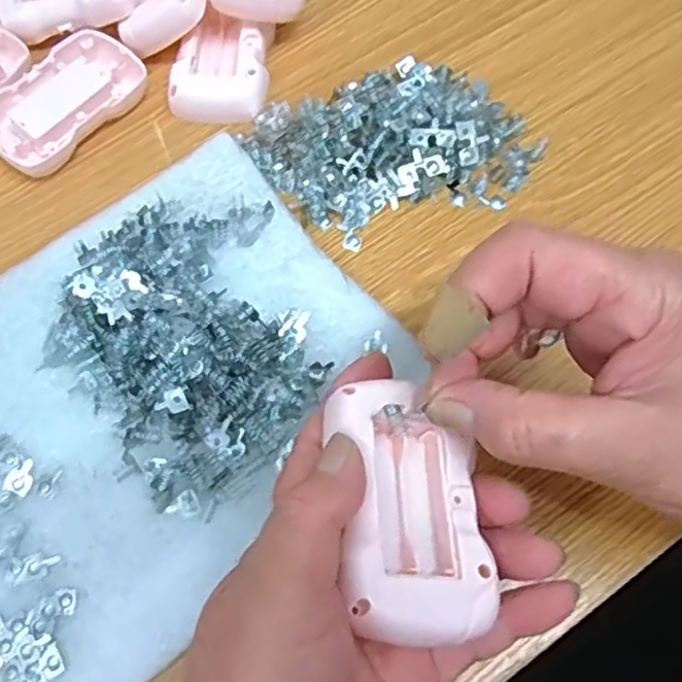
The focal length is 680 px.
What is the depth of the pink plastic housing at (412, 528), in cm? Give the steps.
Opposite edges: (397, 379), (427, 647)
Actual size ≈ 9.0 cm
Size in pixels = √((427 − 397)² + (647 − 379)²) = 270 px
Distance from the camera = focal length × actual size ÷ size in pixels = 680 × 9.0 ÷ 270 = 22.7 cm
